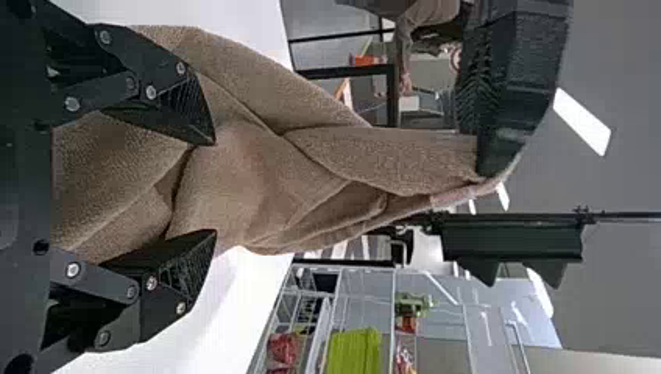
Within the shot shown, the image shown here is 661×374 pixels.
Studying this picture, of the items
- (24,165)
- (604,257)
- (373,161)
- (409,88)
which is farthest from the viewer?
(604,257)

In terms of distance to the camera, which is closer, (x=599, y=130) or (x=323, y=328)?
(x=323, y=328)

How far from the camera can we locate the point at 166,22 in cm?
30.0

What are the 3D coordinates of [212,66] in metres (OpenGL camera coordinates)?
(-0.078, 0.075, -0.213)

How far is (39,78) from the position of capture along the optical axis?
0.333 feet

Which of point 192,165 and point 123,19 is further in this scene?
point 123,19

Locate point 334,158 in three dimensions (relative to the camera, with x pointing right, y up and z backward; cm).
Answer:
(-0.1, 1.7, -20.6)

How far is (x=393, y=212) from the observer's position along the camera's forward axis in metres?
0.230

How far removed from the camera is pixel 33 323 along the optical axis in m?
0.101

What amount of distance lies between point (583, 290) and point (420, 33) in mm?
3534

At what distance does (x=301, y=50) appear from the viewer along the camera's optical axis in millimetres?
3322

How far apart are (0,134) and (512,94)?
0.198 metres

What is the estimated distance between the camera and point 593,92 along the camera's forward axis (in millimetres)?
3568

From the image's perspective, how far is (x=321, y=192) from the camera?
21.9 cm

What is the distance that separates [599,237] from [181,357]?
161.72 inches

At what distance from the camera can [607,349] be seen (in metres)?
3.240

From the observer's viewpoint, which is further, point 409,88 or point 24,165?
point 409,88

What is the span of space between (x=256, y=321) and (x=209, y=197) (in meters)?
0.309

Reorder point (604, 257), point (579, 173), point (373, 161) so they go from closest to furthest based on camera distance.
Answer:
point (373, 161)
point (604, 257)
point (579, 173)

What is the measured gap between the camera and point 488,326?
1.634 metres

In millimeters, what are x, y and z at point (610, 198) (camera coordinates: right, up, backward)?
(2827, -134, -3450)

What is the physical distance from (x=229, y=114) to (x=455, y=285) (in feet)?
8.282

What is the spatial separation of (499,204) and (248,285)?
717.6 cm
